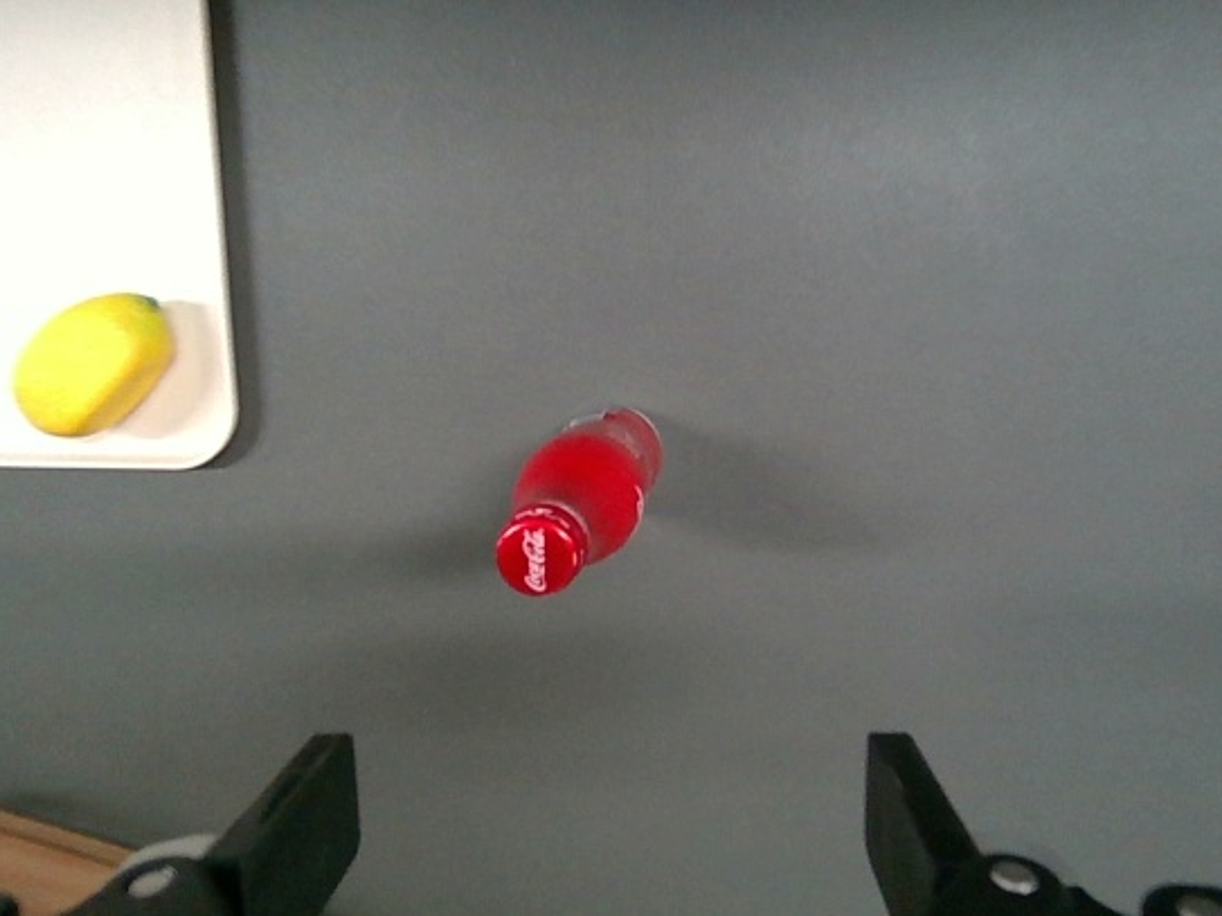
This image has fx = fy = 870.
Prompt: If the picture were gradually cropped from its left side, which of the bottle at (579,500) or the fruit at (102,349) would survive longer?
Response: the bottle

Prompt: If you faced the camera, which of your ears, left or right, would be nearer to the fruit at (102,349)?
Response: right

